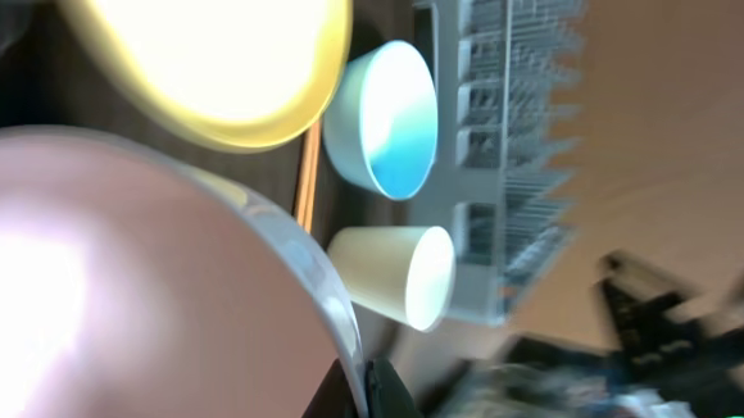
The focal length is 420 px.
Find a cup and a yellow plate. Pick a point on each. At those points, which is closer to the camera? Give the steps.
Cup: pixel (394, 260), depth ≈ 28.9 cm
Yellow plate: pixel (226, 66), depth ≈ 23.9 cm
Depths: 23.9 < 28.9
Closer: yellow plate
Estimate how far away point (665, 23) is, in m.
0.744
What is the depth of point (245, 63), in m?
0.249
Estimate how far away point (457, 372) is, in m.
0.625
